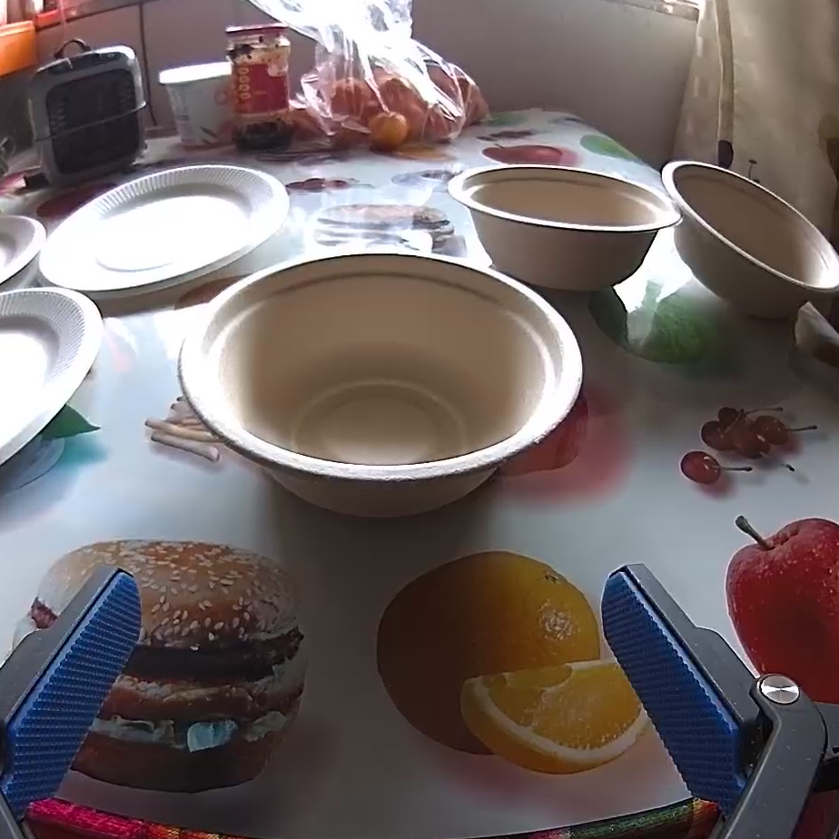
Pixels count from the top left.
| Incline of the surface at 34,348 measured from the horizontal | 8 deg |
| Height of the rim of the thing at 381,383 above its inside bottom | 4.5 cm |
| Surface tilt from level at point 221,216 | 12 deg |
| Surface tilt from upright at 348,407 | 82 deg |
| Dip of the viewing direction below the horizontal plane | 43 deg |
